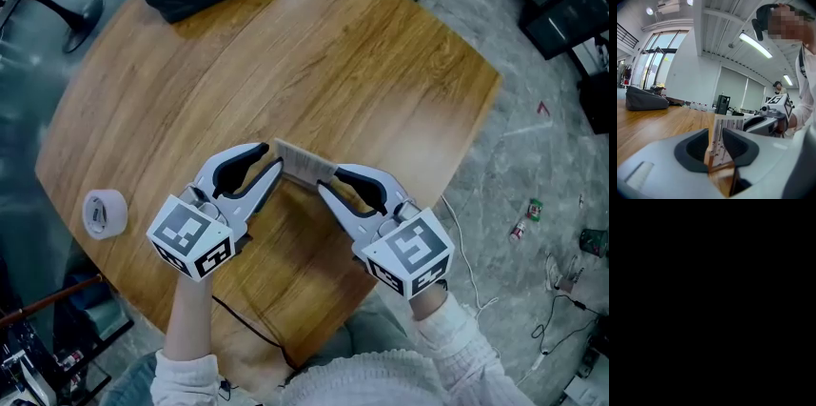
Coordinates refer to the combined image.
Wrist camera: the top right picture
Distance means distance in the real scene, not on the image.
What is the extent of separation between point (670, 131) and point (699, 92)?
252.4cm

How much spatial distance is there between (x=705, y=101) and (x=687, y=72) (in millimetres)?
1638

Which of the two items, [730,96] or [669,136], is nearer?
[669,136]

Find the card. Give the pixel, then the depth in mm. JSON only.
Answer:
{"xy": [727, 122], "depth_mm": 139}

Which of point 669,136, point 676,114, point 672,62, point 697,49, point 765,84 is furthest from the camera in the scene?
point 765,84

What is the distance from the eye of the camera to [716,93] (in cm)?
286.2

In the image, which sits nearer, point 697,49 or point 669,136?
point 669,136

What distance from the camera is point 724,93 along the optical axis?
2955 mm

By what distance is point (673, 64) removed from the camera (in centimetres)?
218.4

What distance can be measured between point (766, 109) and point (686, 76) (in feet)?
9.601

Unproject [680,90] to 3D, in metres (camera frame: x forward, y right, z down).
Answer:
(2.408, -1.661, -0.420)

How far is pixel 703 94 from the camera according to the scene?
265.2cm

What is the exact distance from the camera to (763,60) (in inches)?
72.94

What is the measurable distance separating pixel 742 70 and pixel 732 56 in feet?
3.111

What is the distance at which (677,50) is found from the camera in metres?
2.099

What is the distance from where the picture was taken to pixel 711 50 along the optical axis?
2.181 m

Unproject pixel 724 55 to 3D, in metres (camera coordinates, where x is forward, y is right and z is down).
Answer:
(2.385, 0.387, -2.090)

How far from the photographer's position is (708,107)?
273.8 cm
